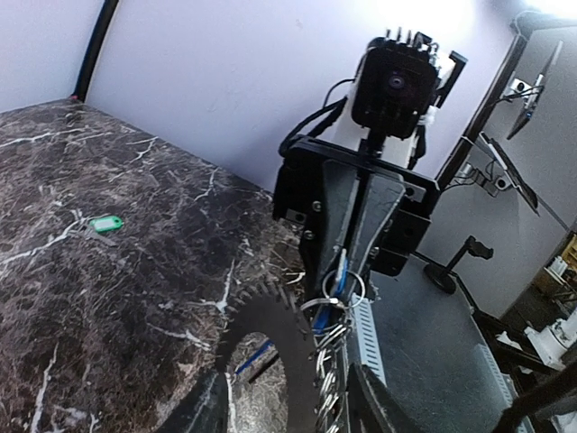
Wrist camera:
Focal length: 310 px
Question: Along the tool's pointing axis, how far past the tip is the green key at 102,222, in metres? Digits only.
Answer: 0.268

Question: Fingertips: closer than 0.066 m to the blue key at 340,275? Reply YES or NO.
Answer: YES

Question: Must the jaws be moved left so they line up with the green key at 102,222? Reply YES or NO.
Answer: YES

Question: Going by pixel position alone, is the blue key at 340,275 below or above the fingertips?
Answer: above

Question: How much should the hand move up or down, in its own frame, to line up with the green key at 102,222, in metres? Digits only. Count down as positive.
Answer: 0.067

